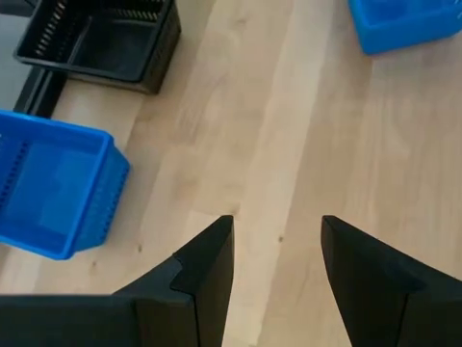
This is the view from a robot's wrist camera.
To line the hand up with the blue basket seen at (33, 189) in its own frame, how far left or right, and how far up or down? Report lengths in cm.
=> 25 centimetres to the left; 7 centimetres down.
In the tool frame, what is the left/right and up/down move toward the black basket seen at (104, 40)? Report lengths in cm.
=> 19 centimetres to the left; 8 centimetres up.
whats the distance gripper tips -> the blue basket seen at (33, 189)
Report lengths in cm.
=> 34 centimetres.
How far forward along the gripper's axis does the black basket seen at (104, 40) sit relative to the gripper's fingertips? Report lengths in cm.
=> 31 centimetres.
